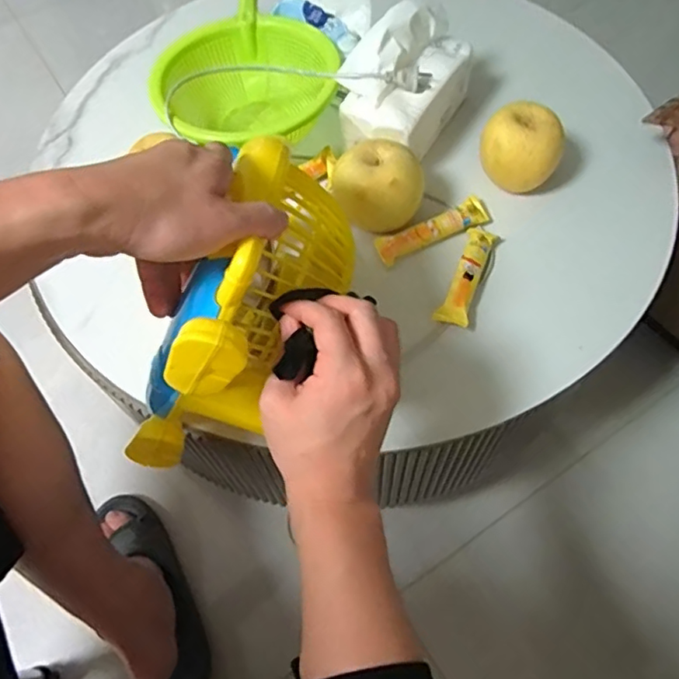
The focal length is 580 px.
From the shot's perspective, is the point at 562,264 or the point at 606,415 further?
the point at 606,415

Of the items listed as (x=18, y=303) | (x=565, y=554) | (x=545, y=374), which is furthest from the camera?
(x=18, y=303)

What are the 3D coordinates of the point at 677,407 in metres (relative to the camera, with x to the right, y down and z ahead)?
(0.522, 0.105, 0.894)

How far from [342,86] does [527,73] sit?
28.7 cm

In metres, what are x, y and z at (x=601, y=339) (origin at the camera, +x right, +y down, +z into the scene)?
(0.264, 0.000, 0.581)

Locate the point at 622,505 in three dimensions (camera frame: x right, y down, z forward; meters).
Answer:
(0.407, 0.238, 0.830)

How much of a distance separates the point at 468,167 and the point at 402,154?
5.27 inches

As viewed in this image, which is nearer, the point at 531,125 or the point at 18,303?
the point at 531,125

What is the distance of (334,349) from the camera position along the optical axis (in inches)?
14.17

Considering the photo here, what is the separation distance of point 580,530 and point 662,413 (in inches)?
9.53

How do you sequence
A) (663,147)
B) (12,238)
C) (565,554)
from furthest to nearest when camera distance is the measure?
(565,554)
(663,147)
(12,238)

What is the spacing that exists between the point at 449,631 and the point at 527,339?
41.6cm

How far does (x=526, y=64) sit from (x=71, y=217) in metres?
0.708

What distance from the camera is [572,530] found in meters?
0.795

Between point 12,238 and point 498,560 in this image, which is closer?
point 12,238

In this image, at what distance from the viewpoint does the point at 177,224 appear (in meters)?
0.317

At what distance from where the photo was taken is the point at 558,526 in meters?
0.801

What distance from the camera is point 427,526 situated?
825 millimetres

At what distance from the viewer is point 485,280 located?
617mm

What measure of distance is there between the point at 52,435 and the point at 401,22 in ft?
1.910

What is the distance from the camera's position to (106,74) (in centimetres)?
82.4

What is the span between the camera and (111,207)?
0.295m

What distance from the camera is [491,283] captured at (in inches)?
24.73
